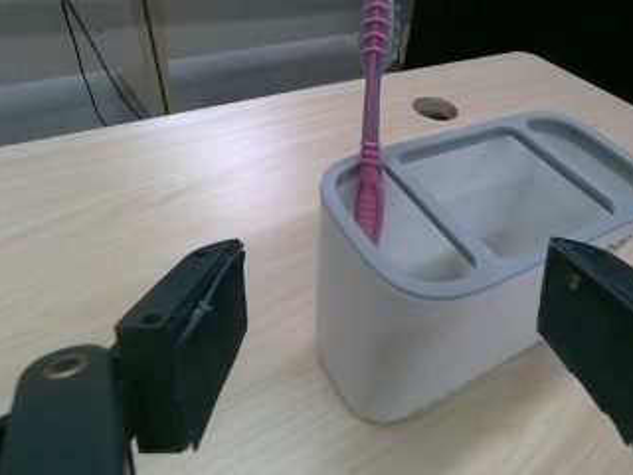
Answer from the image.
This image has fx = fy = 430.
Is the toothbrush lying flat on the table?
No, it's standing upright.
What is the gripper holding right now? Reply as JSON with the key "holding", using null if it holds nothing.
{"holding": null}
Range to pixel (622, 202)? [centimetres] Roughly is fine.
17 centimeters
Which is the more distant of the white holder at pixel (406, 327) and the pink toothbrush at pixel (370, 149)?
the pink toothbrush
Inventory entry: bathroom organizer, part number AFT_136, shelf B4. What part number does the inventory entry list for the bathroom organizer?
The part number listed is AFT_136.
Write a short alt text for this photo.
Gripper near a toothbrush in a holder
